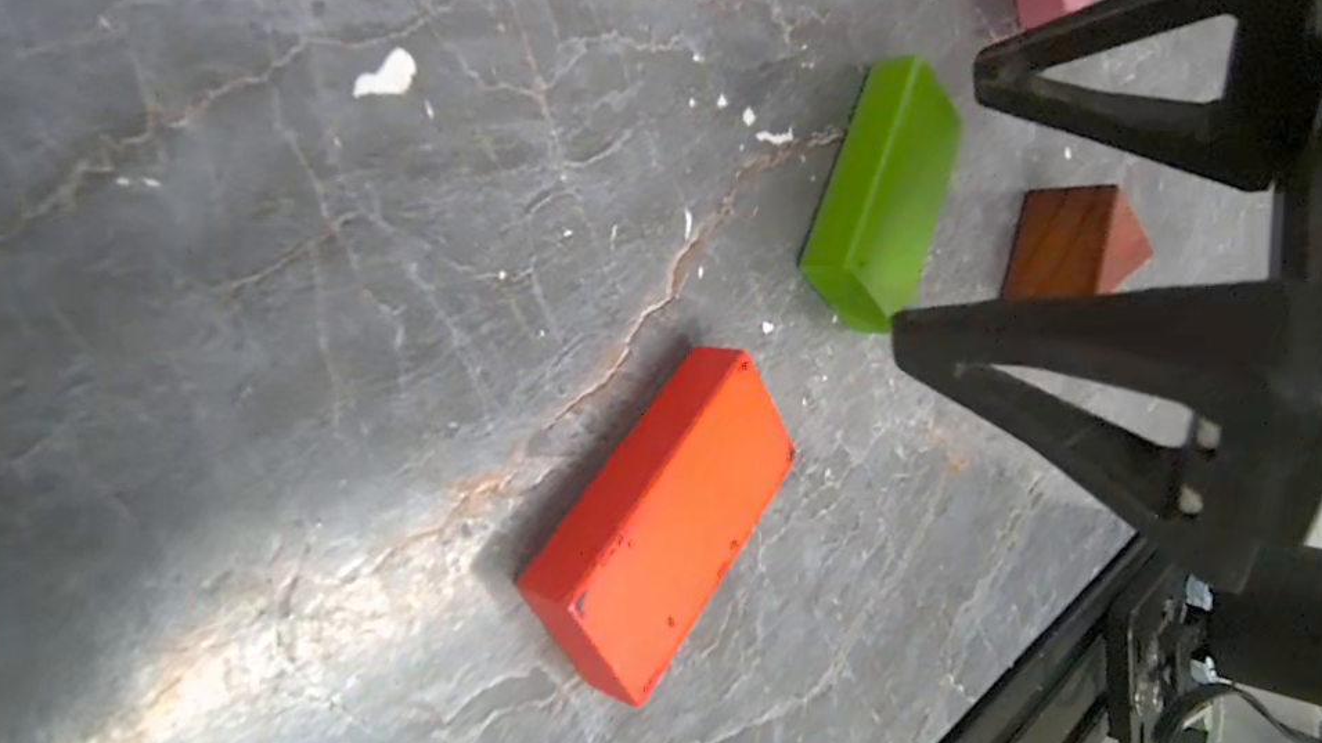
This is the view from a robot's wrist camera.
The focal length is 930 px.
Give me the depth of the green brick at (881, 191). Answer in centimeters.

About 22.0cm.

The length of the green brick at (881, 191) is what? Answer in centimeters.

About 6.5cm.

